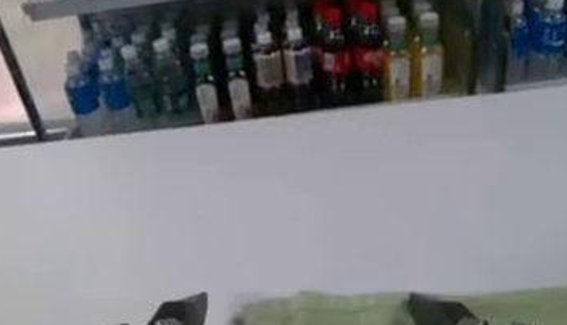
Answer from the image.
Point x=368, y=147 is at a depth of 33.9 centimetres.
The z-distance from the camera to point x=322, y=296 is 23.8 centimetres.
Of point x=363, y=26 and point x=145, y=240, the one nearer the lens is point x=145, y=240.
From the lens, point x=99, y=156 is about 36.9 centimetres away.
Comparing how far point x=260, y=115 and point x=506, y=277 are from the camera, the farther is point x=260, y=115.
